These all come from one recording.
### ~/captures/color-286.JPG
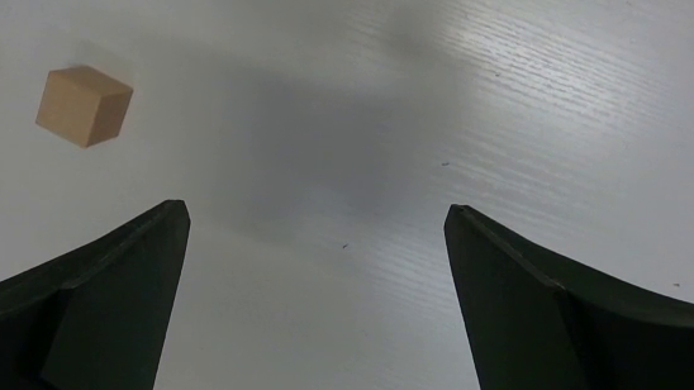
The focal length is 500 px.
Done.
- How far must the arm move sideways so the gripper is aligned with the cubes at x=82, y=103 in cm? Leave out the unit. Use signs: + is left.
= 11.2
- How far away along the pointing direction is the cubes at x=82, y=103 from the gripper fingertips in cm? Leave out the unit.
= 9.2
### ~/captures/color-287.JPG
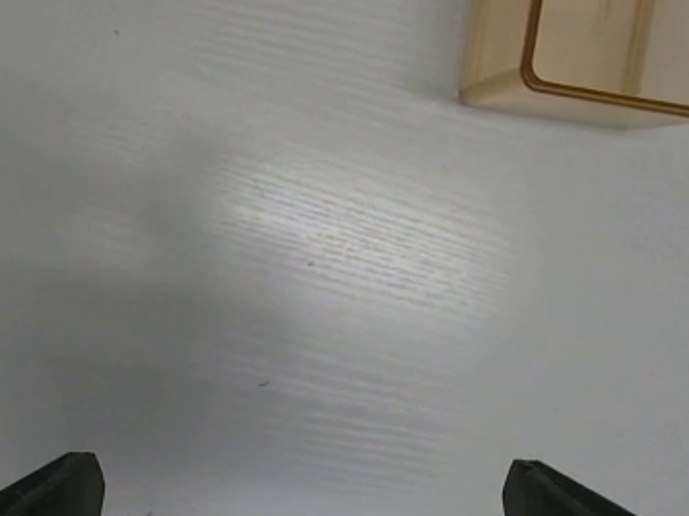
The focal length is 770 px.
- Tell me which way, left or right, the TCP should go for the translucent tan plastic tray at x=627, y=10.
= right
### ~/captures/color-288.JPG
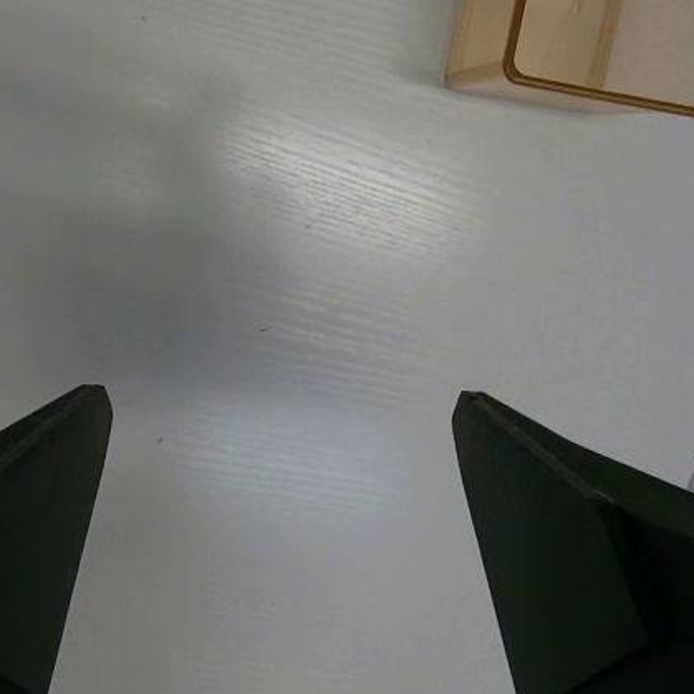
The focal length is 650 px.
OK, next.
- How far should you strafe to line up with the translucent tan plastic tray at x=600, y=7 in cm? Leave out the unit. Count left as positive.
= -13.4
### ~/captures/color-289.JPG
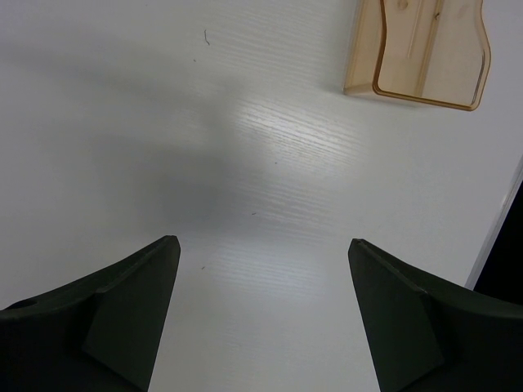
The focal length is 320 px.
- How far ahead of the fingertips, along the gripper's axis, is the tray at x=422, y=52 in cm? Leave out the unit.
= 18.5
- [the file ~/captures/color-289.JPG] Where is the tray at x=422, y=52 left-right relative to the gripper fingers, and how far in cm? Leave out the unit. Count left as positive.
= -13.4
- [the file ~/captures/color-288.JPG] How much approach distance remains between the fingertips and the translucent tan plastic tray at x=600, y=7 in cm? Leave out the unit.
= 18.9
